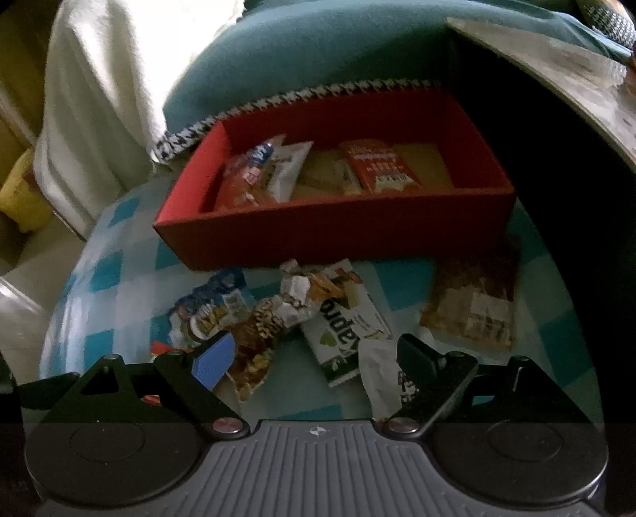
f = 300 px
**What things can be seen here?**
A red box, snack packets, a checked cloth, a teal cushion, white fabric and a black gripper.

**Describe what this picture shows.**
A black gripper faces a blue-and-white checked cloth holding an open red box with a few packets inside and several more snack packets scattered around it.

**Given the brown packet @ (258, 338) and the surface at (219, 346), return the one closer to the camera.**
The surface at (219, 346).

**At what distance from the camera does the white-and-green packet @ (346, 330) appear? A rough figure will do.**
8 inches.

